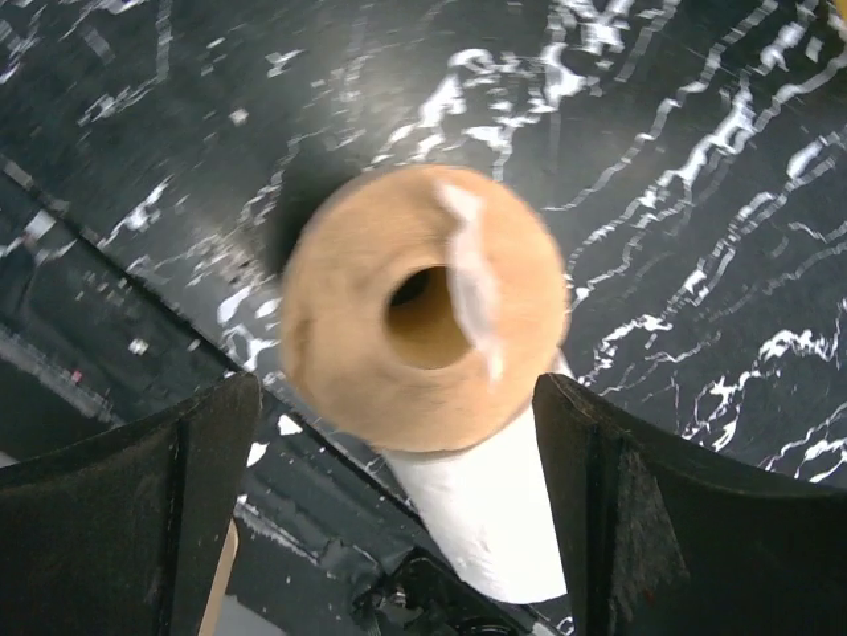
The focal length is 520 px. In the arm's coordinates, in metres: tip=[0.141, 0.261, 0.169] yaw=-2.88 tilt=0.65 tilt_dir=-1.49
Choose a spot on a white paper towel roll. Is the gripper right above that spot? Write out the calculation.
White paper towel roll: pixel (481, 500)
Going straight down, the gripper lands at: (382, 338)
Offset right in the picture ≈ 0.045 m
Offset up in the picture ≈ -0.080 m
Picture right, in the arm's axes = (cos(yaw), sin(yaw)) = (cos(-2.88), sin(-2.88)) = (-0.966, -0.259)
Picture up, in the arm's axes = (-sin(yaw), cos(yaw)) = (0.259, -0.966)
Move = offset right · picture right + offset up · picture up = 0.045 · (-0.966, -0.259) + (-0.080) · (0.259, -0.966) = (-0.064, 0.066) m
Target = tip + move = (0.141, 0.261) + (-0.064, 0.066) = (0.077, 0.327) m
Distance to move = √((-0.064)² + 0.066²) = 0.092 m
Lined up (within 0.02 m)? 0.092 ≥ 0.02, so no
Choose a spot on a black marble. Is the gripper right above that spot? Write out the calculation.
Black marble: pixel (671, 131)
Going straight down, the gripper lands at: (382, 338)
Offset right in the picture ≈ 0.181 m
Offset up in the picture ≈ 0.090 m
Picture right, in the arm's axes = (cos(yaw), sin(yaw)) = (cos(-2.88), sin(-2.88)) = (-0.966, -0.259)
Picture up, in the arm's axes = (-sin(yaw), cos(yaw)) = (0.259, -0.966)
Move = offset right · picture right + offset up · picture up = 0.181 · (-0.966, -0.259) + 0.090 · (0.259, -0.966) = (-0.152, -0.134) m
Target = tip + move = (0.141, 0.261) + (-0.152, -0.134) = (-0.011, 0.127) m
Distance to move = √((-0.152)² + (-0.134)²) = 0.203 m
Lined up (within 0.02 m)? 0.203 ≥ 0.02, so no
